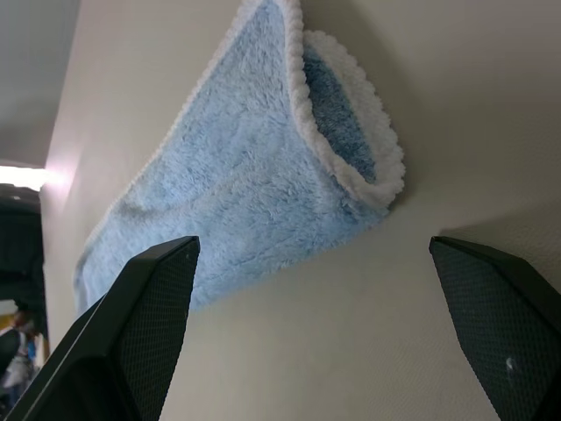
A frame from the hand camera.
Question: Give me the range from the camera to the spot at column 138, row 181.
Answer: 23.3 cm

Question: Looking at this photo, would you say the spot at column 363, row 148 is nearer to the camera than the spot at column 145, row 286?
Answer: No

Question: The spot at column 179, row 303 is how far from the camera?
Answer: 8.5 cm

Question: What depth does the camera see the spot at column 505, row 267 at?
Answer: 7.2 cm

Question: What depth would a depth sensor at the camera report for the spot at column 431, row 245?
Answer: 9.1 cm

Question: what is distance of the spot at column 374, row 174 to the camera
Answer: 10.2 cm

